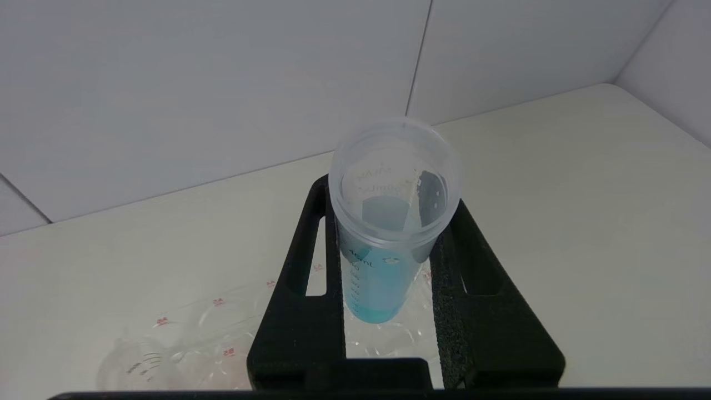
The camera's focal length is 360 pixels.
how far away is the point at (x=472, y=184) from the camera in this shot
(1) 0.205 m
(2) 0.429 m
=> (2)
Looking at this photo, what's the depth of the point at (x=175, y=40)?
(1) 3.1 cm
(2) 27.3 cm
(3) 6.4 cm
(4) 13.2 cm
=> (2)
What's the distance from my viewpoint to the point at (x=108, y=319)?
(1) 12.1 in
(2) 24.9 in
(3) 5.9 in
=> (1)
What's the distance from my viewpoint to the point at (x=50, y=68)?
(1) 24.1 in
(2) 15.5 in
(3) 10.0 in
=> (3)
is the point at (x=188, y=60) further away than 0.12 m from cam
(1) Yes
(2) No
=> (1)
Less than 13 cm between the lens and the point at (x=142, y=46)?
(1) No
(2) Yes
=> (1)
